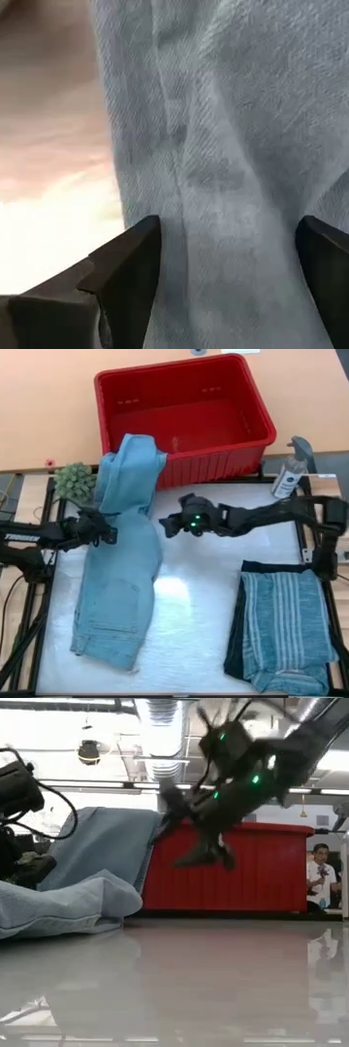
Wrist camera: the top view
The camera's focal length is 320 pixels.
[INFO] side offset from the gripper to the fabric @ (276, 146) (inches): 0.6 right
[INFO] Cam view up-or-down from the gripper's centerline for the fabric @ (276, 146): up
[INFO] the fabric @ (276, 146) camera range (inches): 4.0
